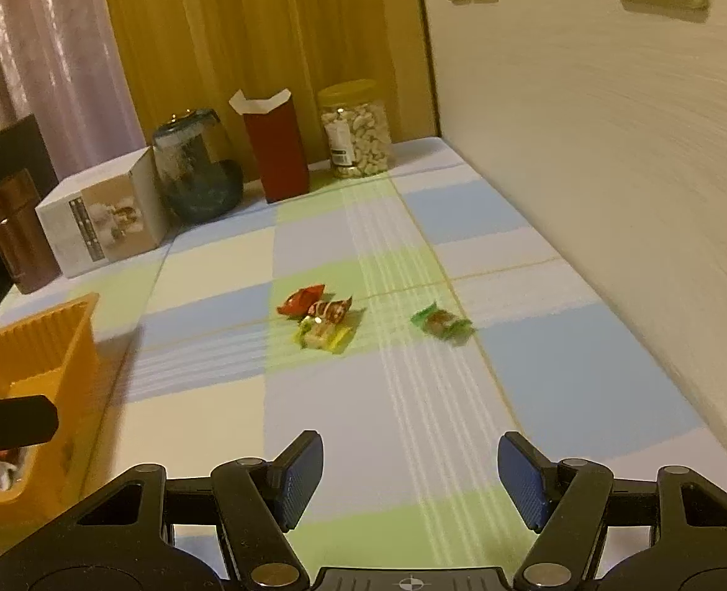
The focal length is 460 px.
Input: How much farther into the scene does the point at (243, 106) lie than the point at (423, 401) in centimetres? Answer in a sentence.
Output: The difference in camera distance, the point at (243, 106) minus the point at (423, 401), is 31.3 centimetres.
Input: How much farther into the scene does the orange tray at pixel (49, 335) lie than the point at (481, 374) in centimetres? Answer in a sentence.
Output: The difference in camera distance, the orange tray at pixel (49, 335) minus the point at (481, 374), is 11.9 centimetres.
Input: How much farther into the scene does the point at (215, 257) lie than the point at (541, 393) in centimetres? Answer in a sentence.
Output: The difference in camera distance, the point at (215, 257) minus the point at (541, 393), is 28.9 centimetres.
